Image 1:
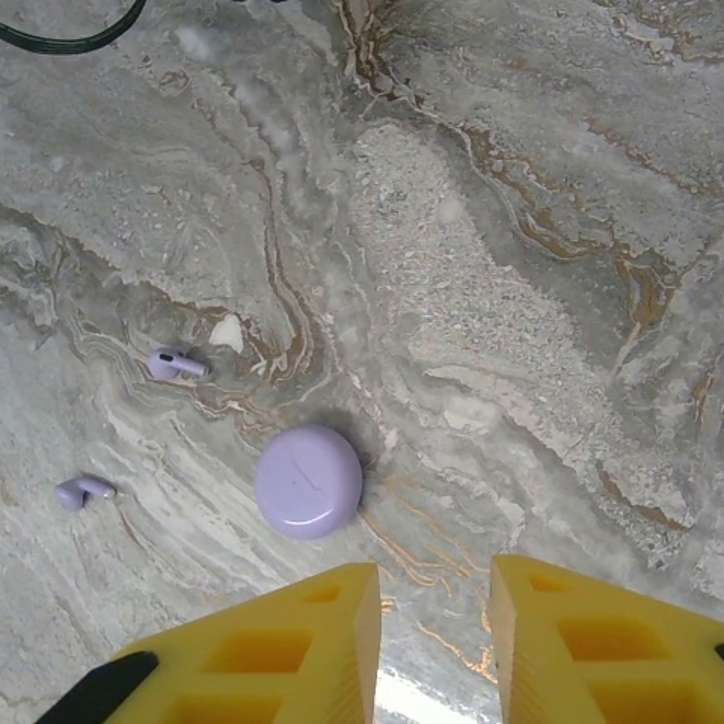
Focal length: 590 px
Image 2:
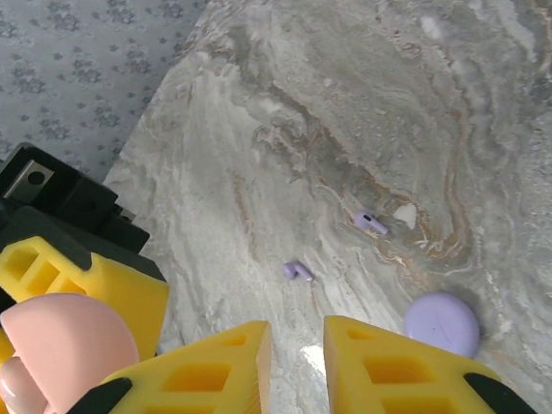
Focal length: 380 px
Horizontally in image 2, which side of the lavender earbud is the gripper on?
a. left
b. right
a. left
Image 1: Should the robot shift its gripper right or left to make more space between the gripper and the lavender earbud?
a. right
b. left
a. right
